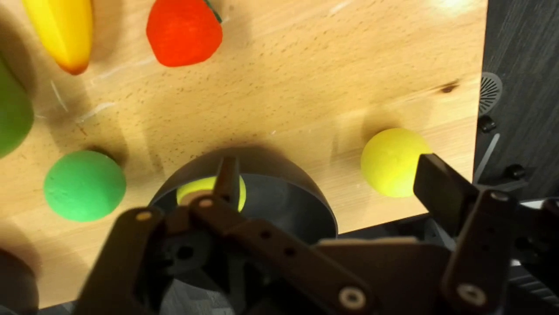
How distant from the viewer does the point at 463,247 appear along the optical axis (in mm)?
81

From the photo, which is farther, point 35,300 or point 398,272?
point 35,300

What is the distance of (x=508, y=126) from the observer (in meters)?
1.19

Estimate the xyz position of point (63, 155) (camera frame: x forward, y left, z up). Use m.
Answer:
(0.294, 0.198, 0.003)

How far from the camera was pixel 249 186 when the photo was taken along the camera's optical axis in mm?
330

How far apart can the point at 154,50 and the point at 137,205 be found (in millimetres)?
183

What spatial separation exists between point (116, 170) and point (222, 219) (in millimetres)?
228

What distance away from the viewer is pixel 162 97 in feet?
0.87

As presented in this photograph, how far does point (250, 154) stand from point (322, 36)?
0.11 meters

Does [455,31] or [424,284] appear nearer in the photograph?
[424,284]

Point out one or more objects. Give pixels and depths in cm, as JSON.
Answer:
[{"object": "green ball", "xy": [84, 186], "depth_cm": 26.3}, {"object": "wooden desk", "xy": [279, 100], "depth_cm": 27.0}, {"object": "smooth yellow ball", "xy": [387, 161], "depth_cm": 27.0}, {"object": "round matte-black bowl", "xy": [284, 206], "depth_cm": 34.1}]

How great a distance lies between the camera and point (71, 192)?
26.1cm

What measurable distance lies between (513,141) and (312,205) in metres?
1.28

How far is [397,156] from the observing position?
267mm

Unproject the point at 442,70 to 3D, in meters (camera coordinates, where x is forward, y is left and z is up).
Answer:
(0.258, -0.130, 0.071)

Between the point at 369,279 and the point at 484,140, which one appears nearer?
the point at 369,279

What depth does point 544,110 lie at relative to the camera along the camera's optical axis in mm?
1161

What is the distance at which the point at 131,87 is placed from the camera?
258 mm
